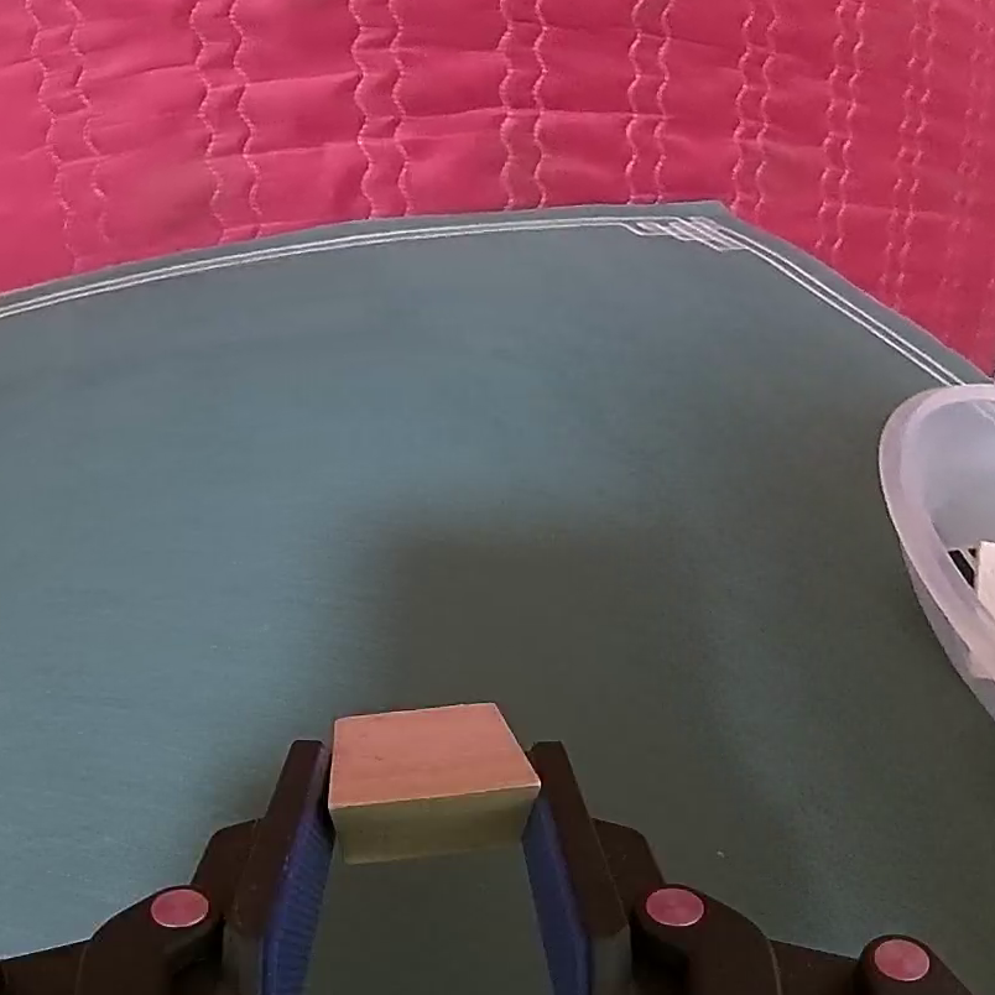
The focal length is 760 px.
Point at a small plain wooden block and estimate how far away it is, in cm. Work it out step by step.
Pixel: (439, 780)
Endpoints: (328, 793), (532, 771)
Size in pixels = √((532 − 328)² + (793 − 771)²) = 205 px
Actual size ≈ 3.1 cm
Distance from the camera = focal length × actual size / size in pixels = 760 × 3.1 / 205 = 11.5 cm
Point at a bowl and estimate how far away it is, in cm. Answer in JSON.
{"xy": [975, 468], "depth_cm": 25.2}
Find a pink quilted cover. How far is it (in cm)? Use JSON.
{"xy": [488, 4], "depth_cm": 40.0}
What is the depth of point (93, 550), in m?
0.24
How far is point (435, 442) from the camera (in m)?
0.28
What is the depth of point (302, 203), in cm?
45.5
